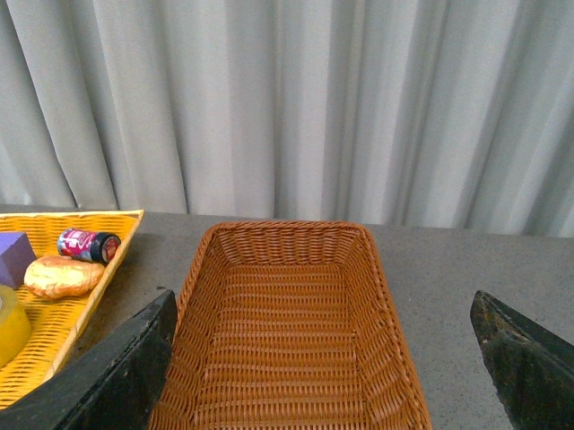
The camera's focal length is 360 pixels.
To keep clear of the roll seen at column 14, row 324, should the operator jog the gripper to the right or left, as seen in the camera image?
=> right
To push the roll out of the shot without it ever being centred, should the camera turn left or right?
=> right
